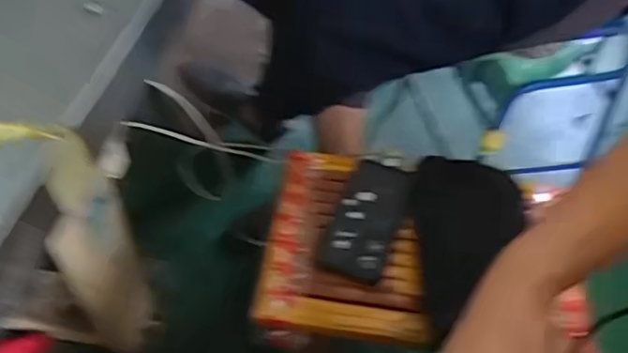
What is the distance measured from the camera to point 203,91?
1.322 m

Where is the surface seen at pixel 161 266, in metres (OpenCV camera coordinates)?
(-0.334, 0.196, 1.224)

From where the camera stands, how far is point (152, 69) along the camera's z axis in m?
1.249

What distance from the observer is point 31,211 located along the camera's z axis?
368mm

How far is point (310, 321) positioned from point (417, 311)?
115mm

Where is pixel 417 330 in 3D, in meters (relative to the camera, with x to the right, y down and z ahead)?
(0.108, 0.161, 0.583)

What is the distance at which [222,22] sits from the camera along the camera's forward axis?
1.546 metres

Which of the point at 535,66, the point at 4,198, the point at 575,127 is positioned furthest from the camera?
the point at 575,127

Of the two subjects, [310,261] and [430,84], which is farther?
[430,84]

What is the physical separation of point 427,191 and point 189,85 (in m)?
0.812

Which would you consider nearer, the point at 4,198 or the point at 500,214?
the point at 4,198

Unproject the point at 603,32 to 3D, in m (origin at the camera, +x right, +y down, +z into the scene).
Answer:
(0.512, -0.255, 0.988)

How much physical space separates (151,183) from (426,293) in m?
0.703

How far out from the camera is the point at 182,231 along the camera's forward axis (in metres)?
1.199

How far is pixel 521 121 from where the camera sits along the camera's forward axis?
1.638 metres

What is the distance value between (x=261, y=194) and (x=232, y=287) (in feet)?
0.818

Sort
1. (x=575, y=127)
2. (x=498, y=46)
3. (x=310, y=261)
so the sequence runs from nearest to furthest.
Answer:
(x=310, y=261) → (x=498, y=46) → (x=575, y=127)

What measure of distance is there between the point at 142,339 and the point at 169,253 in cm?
21.9

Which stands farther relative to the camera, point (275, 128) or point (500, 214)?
point (275, 128)

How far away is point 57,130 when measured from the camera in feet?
1.270

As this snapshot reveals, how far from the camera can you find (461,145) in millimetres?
1554

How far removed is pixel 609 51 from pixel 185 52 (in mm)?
881

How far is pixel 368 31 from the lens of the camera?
33.93 inches
